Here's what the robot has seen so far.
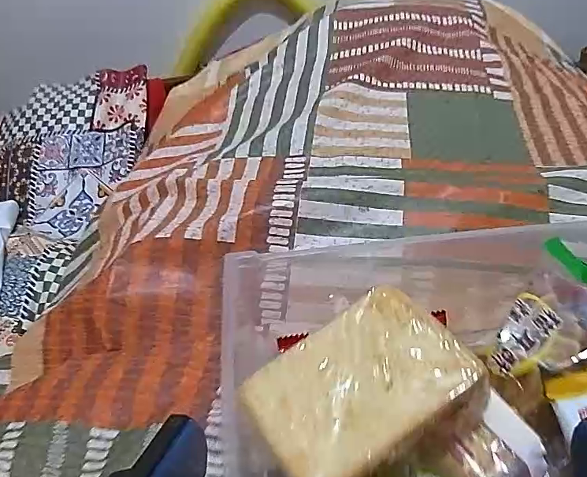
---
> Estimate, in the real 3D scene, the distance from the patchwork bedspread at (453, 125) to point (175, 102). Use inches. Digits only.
18.8
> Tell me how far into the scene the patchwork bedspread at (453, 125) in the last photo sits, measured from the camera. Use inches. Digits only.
16.5
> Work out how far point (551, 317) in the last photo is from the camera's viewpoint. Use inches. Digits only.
7.4
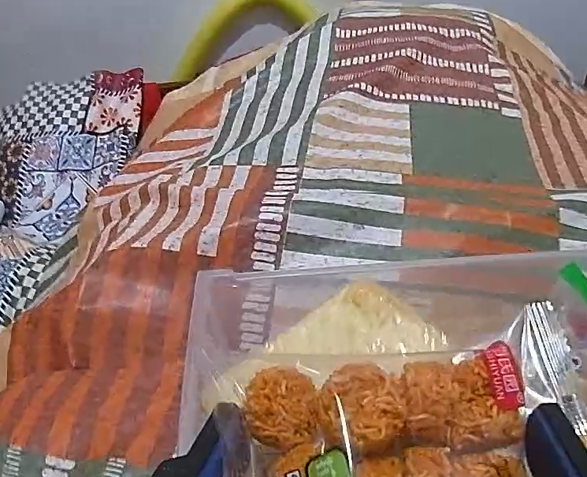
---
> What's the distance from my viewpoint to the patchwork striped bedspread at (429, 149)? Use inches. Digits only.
15.2
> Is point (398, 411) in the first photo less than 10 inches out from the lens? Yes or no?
Yes.
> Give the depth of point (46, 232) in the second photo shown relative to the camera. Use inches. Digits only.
27.7
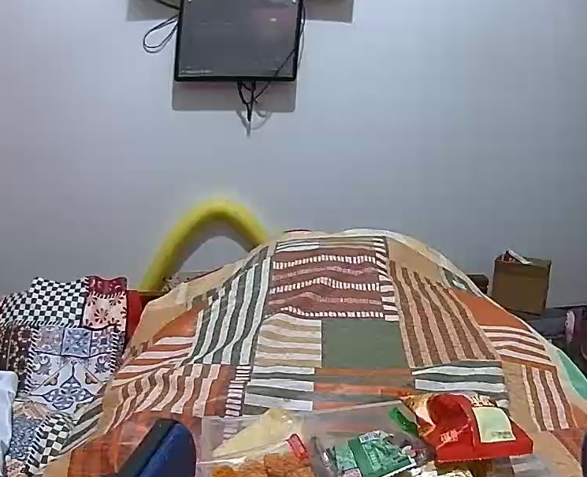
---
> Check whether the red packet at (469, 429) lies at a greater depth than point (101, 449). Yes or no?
No.
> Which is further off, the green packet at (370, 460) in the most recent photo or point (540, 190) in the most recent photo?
point (540, 190) in the most recent photo
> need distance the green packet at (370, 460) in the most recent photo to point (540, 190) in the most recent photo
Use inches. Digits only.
69.7
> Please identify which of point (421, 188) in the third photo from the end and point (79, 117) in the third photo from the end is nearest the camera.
point (421, 188) in the third photo from the end
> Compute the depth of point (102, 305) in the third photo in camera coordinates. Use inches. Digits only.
40.4
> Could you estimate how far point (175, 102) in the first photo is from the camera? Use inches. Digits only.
29.2
